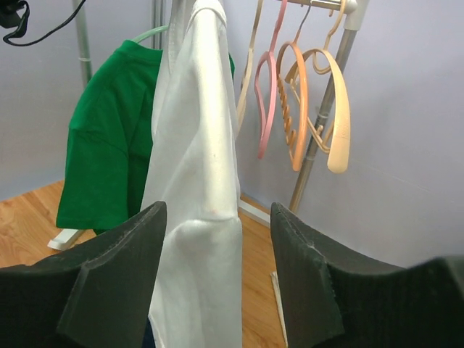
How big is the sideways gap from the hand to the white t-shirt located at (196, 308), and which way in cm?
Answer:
left 1.2
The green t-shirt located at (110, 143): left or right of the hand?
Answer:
left
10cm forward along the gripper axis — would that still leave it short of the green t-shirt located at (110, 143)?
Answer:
Yes.
